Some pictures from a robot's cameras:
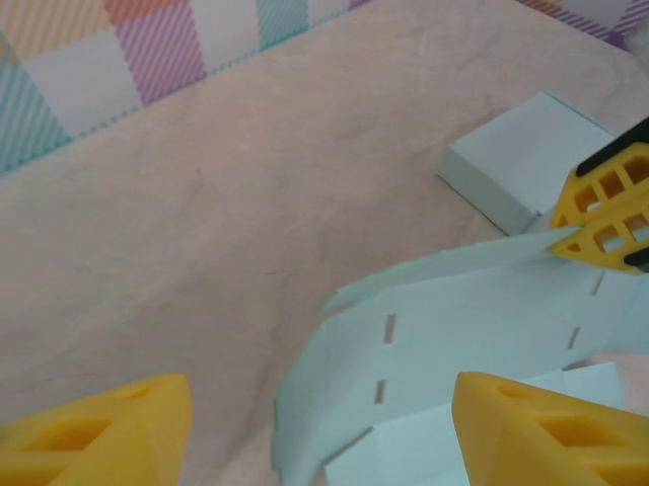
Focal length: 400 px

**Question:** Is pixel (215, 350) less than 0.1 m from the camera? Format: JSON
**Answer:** {"estimate": false}

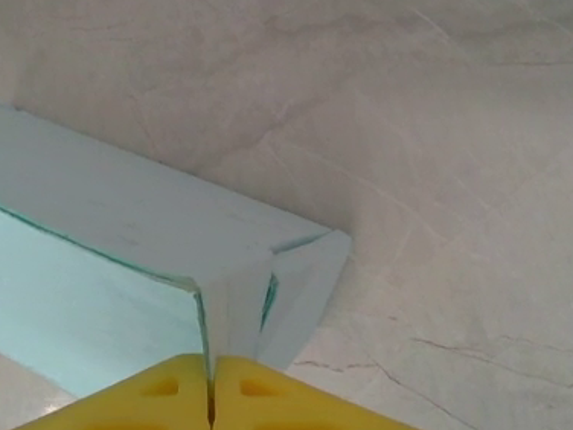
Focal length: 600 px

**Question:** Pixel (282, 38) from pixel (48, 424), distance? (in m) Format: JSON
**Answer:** {"estimate_m": 0.179}

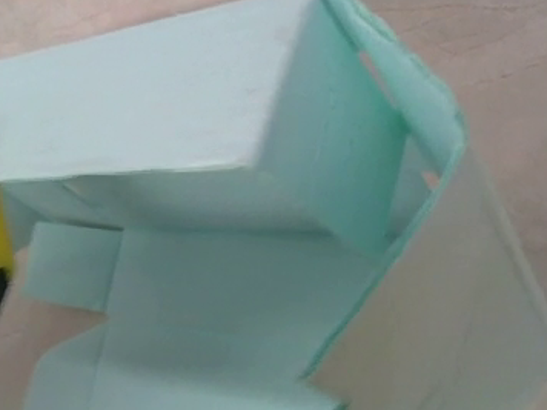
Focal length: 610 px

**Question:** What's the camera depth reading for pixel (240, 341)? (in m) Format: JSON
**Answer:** {"estimate_m": 0.214}

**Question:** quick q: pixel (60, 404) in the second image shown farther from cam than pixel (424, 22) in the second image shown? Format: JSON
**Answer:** {"estimate": true}

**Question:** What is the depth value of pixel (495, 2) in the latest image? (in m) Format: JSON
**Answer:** {"estimate_m": 0.202}

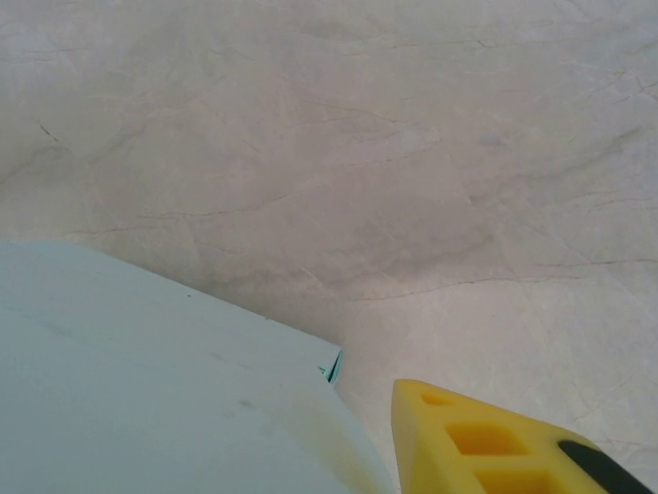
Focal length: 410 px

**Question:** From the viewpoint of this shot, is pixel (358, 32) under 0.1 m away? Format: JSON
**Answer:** {"estimate": false}

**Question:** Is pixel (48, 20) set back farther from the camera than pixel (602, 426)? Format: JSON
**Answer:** {"estimate": true}

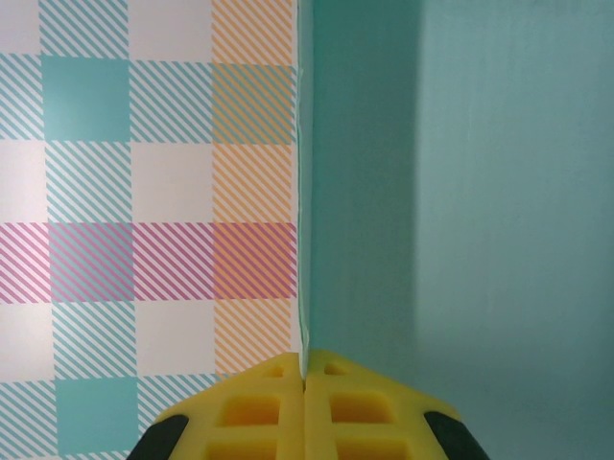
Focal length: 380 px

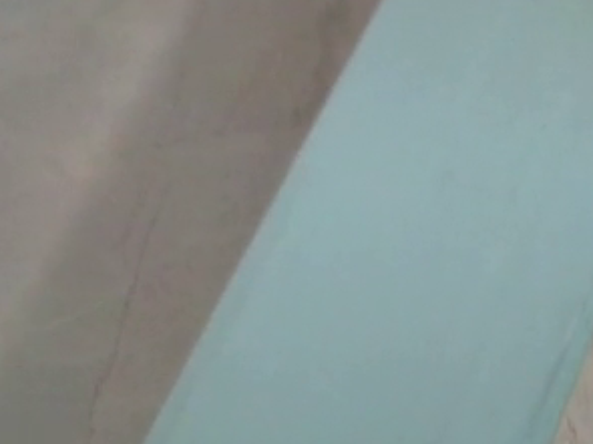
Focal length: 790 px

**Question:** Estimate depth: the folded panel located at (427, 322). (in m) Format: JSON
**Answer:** {"estimate_m": 0.097}

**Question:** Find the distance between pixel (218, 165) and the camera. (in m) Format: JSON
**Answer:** {"estimate_m": 0.220}

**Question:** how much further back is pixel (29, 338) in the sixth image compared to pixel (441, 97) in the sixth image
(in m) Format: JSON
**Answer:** {"estimate_m": 0.115}

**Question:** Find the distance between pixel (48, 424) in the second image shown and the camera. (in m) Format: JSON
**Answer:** {"estimate_m": 0.068}

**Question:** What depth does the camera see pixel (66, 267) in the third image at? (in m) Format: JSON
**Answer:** {"estimate_m": 0.278}

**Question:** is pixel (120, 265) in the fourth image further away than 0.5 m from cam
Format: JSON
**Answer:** {"estimate": false}

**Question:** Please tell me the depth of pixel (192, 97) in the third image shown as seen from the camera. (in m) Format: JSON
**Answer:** {"estimate_m": 0.110}

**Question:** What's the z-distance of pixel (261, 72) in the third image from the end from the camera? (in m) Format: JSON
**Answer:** {"estimate_m": 0.247}

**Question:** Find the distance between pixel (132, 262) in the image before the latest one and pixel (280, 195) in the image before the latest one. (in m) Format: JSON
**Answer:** {"estimate_m": 0.180}

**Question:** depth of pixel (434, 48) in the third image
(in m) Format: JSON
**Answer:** {"estimate_m": 0.210}

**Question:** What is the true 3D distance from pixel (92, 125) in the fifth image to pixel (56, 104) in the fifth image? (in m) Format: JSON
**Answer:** {"estimate_m": 0.042}

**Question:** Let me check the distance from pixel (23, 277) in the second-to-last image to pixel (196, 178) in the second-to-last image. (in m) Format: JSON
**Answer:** {"estimate_m": 0.216}

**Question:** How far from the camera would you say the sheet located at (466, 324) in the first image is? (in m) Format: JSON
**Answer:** {"estimate_m": 0.217}

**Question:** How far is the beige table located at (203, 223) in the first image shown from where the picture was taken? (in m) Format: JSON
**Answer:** {"estimate_m": 0.357}

